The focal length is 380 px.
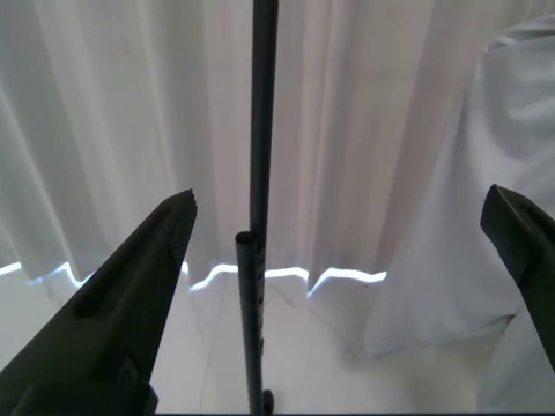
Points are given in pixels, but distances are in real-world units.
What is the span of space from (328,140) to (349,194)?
0.235 m

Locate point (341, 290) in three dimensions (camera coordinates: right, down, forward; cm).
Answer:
(23.5, 30.3, 136.3)

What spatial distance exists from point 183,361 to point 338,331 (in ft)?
1.606

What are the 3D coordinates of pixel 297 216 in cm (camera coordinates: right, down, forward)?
(7.0, 3.0, 127.4)

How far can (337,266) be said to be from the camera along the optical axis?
4.651 feet

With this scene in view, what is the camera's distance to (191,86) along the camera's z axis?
102.7 cm

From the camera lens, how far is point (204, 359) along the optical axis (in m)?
1.151

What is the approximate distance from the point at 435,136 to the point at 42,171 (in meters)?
1.145

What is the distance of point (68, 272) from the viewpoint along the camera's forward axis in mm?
1414

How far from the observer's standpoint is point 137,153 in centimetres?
113.1

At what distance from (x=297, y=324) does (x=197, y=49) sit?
0.880m

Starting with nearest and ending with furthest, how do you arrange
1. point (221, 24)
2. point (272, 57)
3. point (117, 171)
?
point (272, 57), point (221, 24), point (117, 171)

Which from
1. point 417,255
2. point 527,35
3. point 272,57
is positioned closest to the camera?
point 272,57

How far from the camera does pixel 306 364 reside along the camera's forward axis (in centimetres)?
113.4

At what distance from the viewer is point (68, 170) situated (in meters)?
1.181

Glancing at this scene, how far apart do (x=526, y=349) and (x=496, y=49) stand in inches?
16.21

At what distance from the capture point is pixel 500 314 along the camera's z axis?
1.760ft

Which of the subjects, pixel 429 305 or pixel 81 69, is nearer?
pixel 429 305

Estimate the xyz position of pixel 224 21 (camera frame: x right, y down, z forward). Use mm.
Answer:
(-128, -459, 937)

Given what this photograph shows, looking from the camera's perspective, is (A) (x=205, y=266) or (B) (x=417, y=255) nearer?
(B) (x=417, y=255)

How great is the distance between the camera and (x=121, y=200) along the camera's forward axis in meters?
1.255

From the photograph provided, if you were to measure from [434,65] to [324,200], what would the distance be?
0.489m
